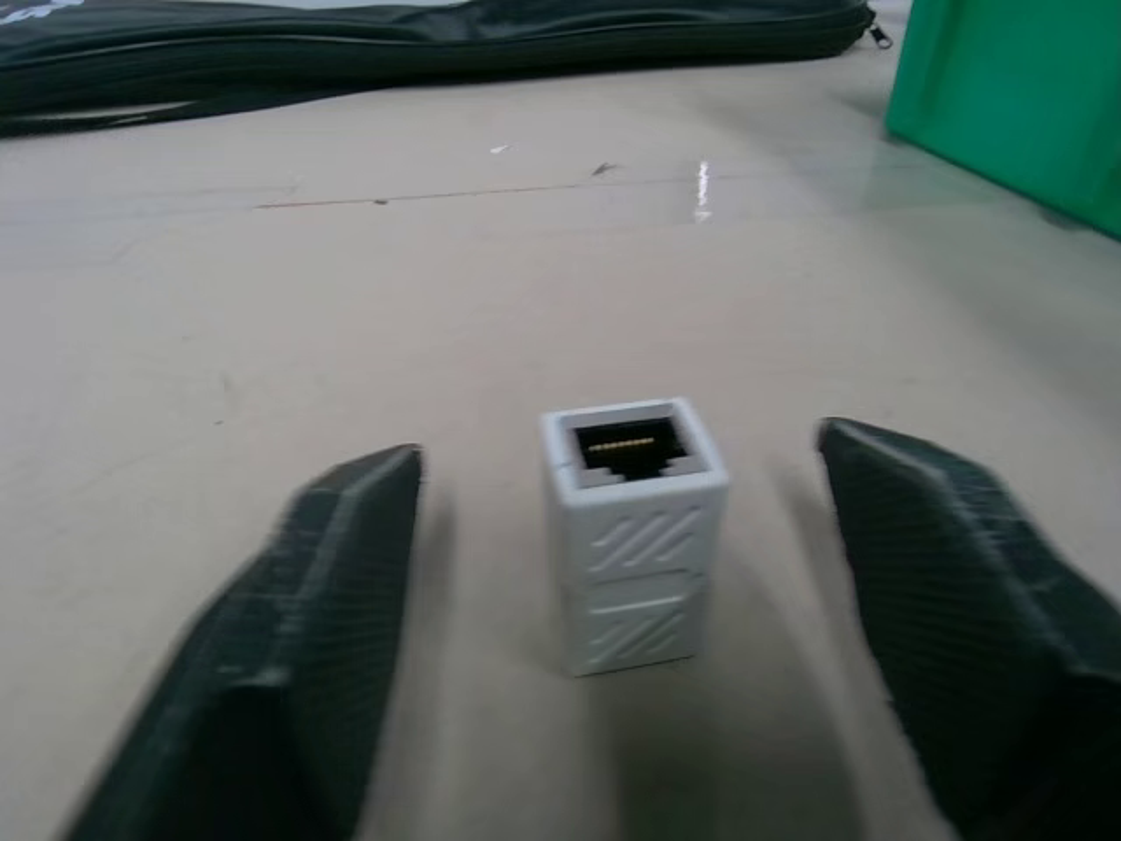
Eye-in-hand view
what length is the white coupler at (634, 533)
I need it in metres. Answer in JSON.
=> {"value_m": 0.034}
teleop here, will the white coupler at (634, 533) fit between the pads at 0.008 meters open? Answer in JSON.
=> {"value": false}
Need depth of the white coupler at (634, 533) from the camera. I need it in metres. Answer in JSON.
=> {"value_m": 0.081}
